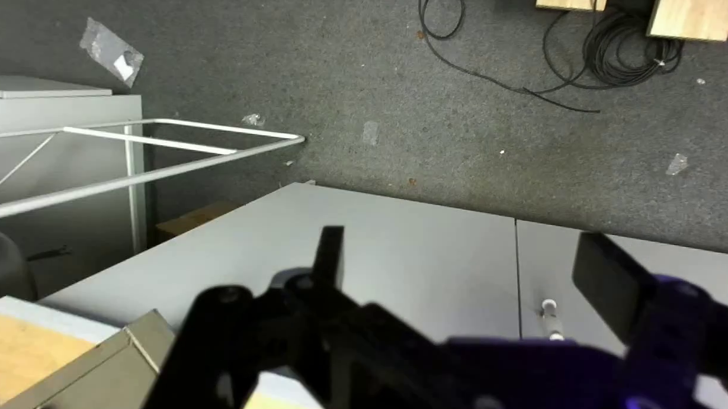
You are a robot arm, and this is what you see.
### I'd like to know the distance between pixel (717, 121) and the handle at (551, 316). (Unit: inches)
30.6

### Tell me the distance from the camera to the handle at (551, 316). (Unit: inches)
23.4

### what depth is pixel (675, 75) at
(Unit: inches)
39.6

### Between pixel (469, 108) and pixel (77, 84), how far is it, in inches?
53.0

